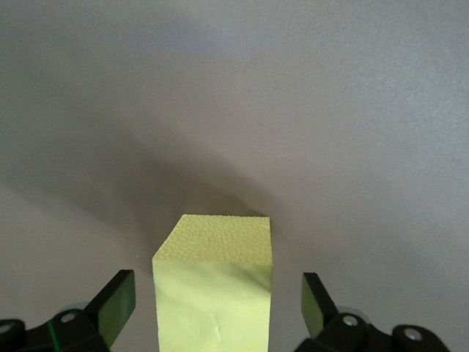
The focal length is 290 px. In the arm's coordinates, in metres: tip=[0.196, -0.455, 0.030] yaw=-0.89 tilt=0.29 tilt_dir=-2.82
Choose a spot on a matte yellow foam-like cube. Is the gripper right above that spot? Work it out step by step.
Matte yellow foam-like cube: at (212, 265)
Spot straight below the gripper: (218, 286)
Gap right in the image ≈ 0.002 m
Gap up in the image ≈ 0.029 m
Image right, in the arm's axes = (cos(yaw), sin(yaw)) = (cos(-0.89), sin(-0.89)) = (0.629, -0.777)
Image up, in the arm's axes = (-sin(yaw), cos(yaw)) = (0.777, 0.629)
Move = gap right * image right + gap up * image up = 0.002 * (0.629, -0.777) + 0.029 * (0.777, 0.629) = (0.024, 0.017) m
New position = tip + move = (0.196, -0.455) + (0.024, 0.017) = (0.220, -0.438) m
Distance to move = sqrt(0.024^2 + 0.017^2) = 0.029 m
Lined up (within 0.02 m)? 0.029 >= 0.02, so no
